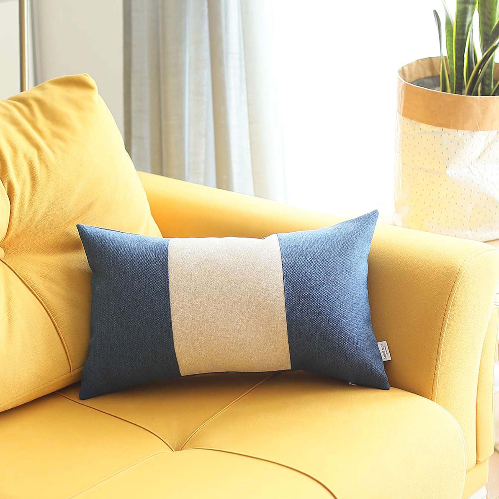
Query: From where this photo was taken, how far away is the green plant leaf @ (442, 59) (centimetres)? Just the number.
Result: 206.6
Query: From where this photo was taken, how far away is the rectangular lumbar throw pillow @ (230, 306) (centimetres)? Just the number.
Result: 166.3
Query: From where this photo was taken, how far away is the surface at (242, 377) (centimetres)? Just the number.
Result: 177.4
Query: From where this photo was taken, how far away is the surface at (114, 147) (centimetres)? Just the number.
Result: 189.1
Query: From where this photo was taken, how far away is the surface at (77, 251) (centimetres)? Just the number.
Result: 179.3
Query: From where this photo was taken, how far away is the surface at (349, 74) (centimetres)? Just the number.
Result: 259.6
